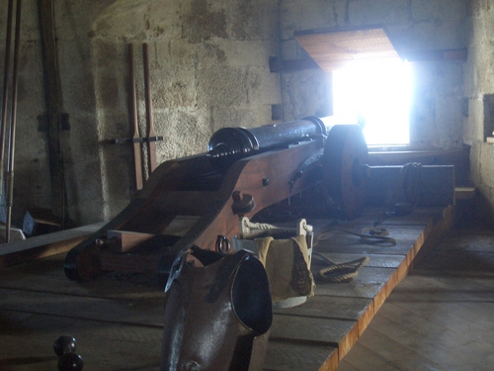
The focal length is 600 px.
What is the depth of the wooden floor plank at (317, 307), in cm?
208.6
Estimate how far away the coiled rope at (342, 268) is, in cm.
250.3
